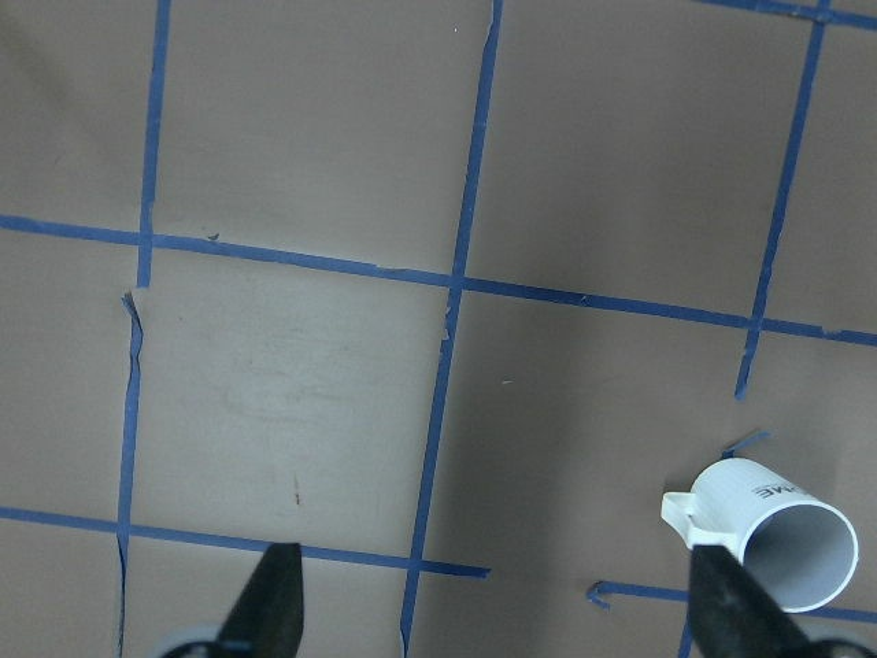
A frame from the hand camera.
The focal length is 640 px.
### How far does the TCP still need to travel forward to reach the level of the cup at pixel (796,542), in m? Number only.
0.309

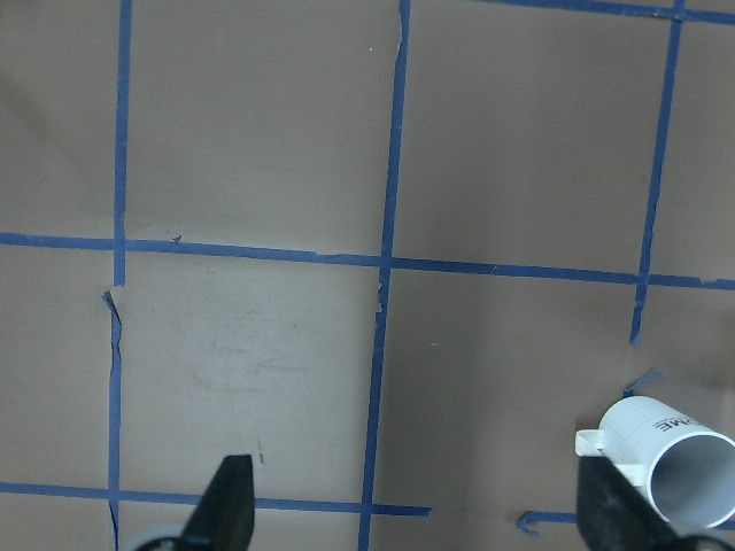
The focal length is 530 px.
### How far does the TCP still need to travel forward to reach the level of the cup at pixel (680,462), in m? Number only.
0.305

